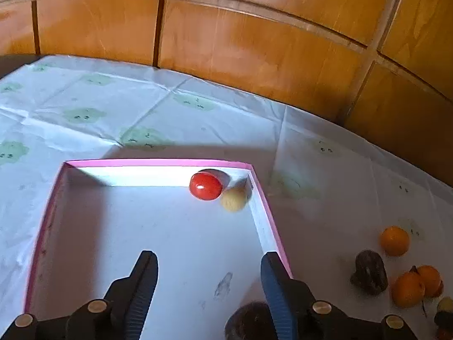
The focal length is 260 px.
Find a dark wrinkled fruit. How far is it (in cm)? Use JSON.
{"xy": [250, 334], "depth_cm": 14.2}
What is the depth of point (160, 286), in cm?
18.0
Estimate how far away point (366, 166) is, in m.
0.353
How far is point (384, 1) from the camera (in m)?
0.253
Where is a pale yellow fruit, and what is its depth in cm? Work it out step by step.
Location: (234, 198)
Edge pixels: (220, 203), (246, 196)
Apparent size = sqrt((246 - 220)**2 + (203 - 196)**2) = 27 px
Physical size ~ 2.6 cm
Depth = focal length * physical size / apparent size = 260 * 2.6 / 27 = 25.0 cm
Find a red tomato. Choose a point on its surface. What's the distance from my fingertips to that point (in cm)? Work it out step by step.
Where the fingertips would meet: pixel (207, 255), depth ~ 13.1 cm
Red tomato: pixel (204, 185), depth ~ 23.2 cm
Forward = object depth - fingertip depth = 23.2 - 13.1 = 10.1 cm
Right of the fingertips ~ -0.3 cm
Down from the fingertips ~ -3.8 cm
Distance = sqrt(forward**2 + right**2 + down**2) = sqrt(10.1**2 + (-0.3)**2 + (-3.8)**2) = 10.8 cm
